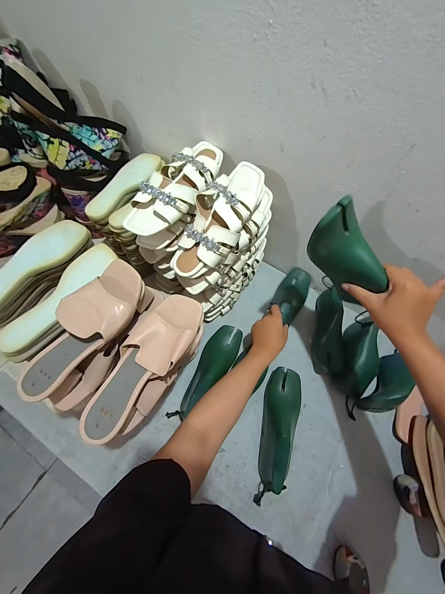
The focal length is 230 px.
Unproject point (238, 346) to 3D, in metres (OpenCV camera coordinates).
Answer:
(0.040, 0.125, 0.572)

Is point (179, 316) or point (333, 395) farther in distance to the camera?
point (333, 395)

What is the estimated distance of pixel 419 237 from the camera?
15.55 inches

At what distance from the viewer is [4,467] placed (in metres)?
1.00

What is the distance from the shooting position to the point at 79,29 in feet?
1.47

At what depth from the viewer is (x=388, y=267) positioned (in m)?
0.35

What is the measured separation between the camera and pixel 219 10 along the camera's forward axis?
308mm

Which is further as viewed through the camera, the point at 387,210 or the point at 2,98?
the point at 2,98

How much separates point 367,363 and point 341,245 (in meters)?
0.35

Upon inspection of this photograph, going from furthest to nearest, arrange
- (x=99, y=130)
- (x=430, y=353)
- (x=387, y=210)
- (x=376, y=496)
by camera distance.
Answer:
(x=99, y=130)
(x=376, y=496)
(x=387, y=210)
(x=430, y=353)

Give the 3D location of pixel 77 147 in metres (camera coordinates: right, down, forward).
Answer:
(-0.333, -0.343, 0.518)

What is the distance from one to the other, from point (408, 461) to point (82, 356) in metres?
0.68

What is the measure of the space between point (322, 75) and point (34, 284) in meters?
0.59

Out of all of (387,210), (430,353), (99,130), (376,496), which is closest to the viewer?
(430,353)

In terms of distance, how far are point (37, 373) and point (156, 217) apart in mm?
307

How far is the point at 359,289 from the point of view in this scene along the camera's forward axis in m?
0.36

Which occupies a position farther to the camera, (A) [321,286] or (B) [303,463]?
(A) [321,286]

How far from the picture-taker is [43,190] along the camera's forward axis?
0.53 m

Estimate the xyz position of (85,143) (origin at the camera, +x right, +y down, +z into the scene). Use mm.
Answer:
(-325, -364, 535)

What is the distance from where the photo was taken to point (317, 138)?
1.197 feet

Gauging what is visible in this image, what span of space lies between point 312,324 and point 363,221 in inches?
11.53

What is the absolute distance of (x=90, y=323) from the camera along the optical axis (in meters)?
0.33

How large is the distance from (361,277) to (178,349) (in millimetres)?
311
